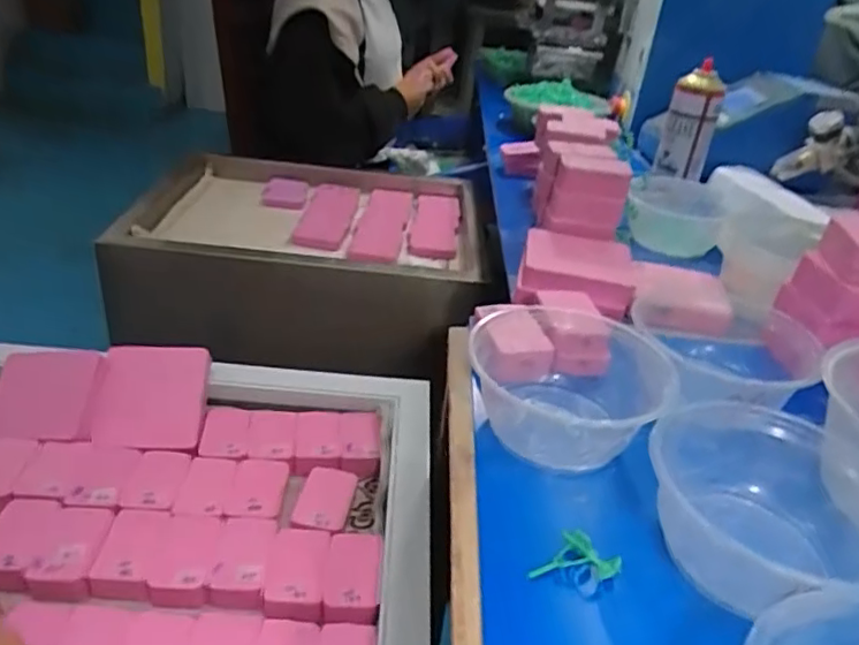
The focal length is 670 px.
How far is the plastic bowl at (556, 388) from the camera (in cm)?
47.5
